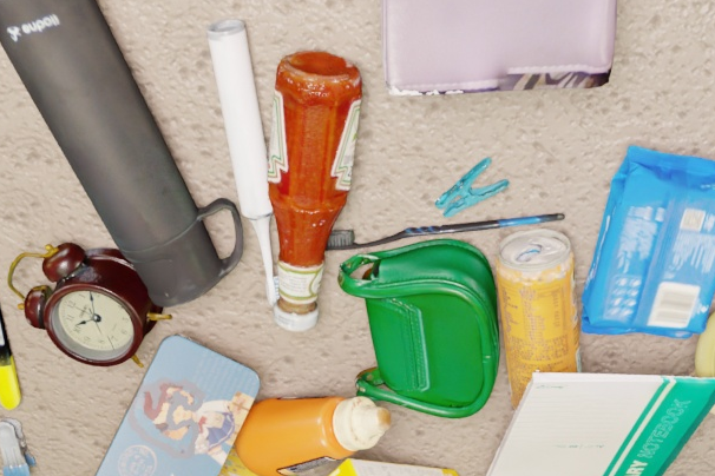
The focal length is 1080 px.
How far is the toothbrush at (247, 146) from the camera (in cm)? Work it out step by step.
Edge pixels: (223, 20), (275, 304)
True size across the line of sight: about 20.9 cm
Size in pixels = sqrt((275 - 223)^2 + (304 - 20)^2) = 289 px
Distance = focal length * true size / size in pixels = 1080 * 20.9 / 289 = 78.1 cm
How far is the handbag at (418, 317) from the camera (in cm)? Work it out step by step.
Edge pixels: (439, 238), (439, 416)
True size across the line of sight: about 13.6 cm
Size in pixels = 416 - 238 = 178 px
Distance = focal length * true size / size in pixels = 1080 * 13.6 / 178 = 82.5 cm
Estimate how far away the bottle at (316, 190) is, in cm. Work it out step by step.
Edge pixels: (321, 50), (297, 330)
True size across the line of sight: about 20.0 cm
Size in pixels = sqrt((321 - 297)^2 + (330 - 50)^2) = 281 px
Distance = focal length * true size / size in pixels = 1080 * 20.0 / 281 = 76.9 cm
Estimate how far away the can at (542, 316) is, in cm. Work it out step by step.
Edge pixels: (506, 237), (518, 404)
True size across the line of sight: about 12.8 cm
Size in pixels = sqrt((518 - 506)^2 + (404 - 237)^2) = 167 px
Distance = focal length * true size / size in pixels = 1080 * 12.8 / 167 = 82.8 cm
